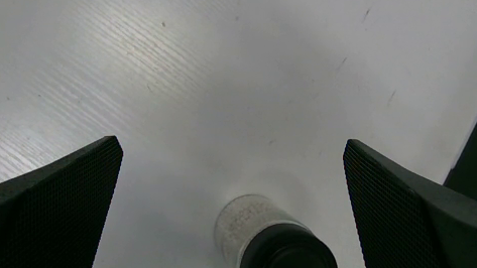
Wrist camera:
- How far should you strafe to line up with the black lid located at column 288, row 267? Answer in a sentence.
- The side-to-side move that centers the gripper on the black lid located at column 288, row 267 is 1.3 inches right.
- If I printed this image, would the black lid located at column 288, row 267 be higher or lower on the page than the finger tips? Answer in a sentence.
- In the image, the black lid located at column 288, row 267 appears lower than the finger tips.
